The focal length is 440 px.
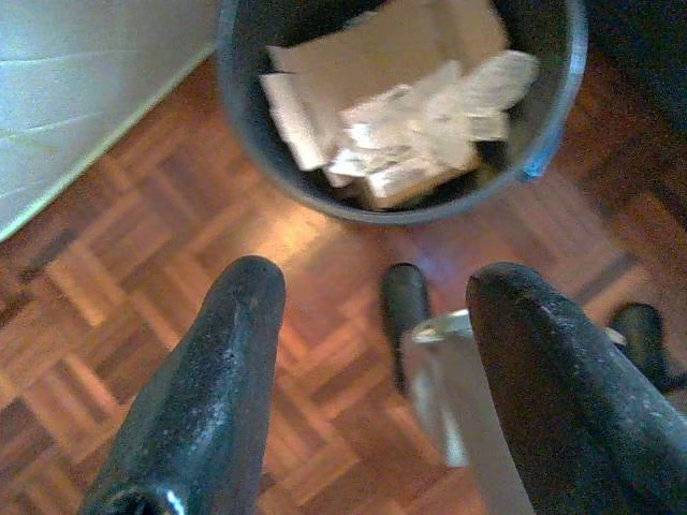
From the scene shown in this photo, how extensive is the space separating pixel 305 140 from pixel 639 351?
544 millimetres

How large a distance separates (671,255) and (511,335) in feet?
2.249

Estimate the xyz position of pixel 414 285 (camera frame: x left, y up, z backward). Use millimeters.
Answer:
(-97, -41, -604)

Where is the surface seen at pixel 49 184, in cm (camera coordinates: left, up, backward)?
(42.3, 10.5, -61.6)

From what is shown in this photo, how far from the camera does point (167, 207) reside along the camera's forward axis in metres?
0.639

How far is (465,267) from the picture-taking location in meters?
0.621

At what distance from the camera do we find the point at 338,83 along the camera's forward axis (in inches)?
18.52

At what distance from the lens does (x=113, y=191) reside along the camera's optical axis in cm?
64.1

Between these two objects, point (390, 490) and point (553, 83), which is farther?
point (390, 490)

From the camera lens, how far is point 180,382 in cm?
6.1

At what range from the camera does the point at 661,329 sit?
604 millimetres

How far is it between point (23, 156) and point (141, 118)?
0.164 metres

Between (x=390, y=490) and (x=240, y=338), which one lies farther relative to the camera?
(x=390, y=490)

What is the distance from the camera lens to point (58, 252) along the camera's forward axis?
0.647 m

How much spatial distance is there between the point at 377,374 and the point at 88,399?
43.1 cm

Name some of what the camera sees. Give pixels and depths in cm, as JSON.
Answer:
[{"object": "parquet floor", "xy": [130, 311], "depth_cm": 63.8}]

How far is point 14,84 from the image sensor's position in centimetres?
43.7
